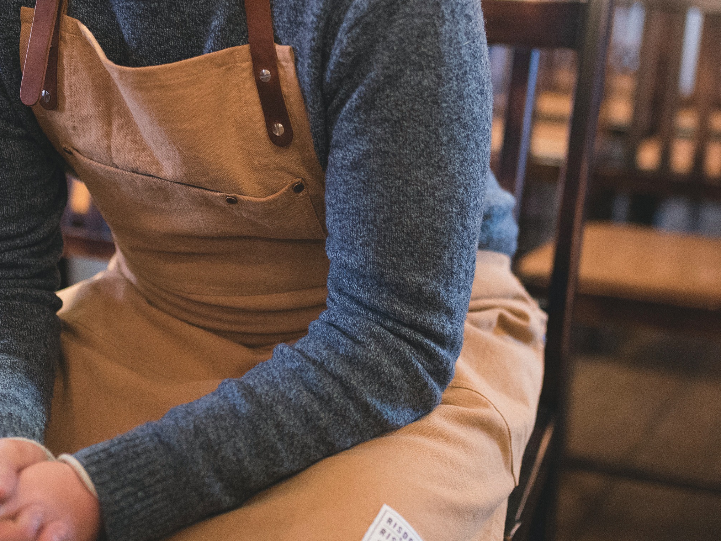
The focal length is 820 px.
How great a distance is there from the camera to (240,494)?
0.48 m

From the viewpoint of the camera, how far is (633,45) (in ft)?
7.68

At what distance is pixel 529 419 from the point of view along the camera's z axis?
24.0 inches

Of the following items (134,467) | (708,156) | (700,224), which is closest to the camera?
(134,467)

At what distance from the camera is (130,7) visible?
21.2 inches

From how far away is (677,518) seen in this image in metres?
1.30

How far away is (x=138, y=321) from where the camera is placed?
66cm

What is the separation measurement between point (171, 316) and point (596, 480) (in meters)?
1.01

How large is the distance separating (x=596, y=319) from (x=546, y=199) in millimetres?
2200

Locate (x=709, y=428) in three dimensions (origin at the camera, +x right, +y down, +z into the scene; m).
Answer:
(0.69, 0.31, 1.61)

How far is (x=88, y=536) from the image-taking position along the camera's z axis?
450mm

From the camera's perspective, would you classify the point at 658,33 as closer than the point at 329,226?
No

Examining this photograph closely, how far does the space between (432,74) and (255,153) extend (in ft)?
0.46

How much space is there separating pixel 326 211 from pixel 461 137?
0.10m

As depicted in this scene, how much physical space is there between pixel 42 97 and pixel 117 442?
26 cm

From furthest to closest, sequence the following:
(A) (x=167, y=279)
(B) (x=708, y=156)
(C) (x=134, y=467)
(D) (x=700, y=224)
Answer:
(D) (x=700, y=224), (B) (x=708, y=156), (A) (x=167, y=279), (C) (x=134, y=467)

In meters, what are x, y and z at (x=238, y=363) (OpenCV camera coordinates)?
(-0.09, 0.07, 0.62)

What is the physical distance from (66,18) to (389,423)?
35cm

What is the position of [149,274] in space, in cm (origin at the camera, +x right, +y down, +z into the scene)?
(-17, 0, 67)

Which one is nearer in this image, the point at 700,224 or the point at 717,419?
the point at 717,419

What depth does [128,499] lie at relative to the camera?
0.45m

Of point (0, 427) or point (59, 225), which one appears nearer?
point (0, 427)

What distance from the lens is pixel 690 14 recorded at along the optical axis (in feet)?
6.38
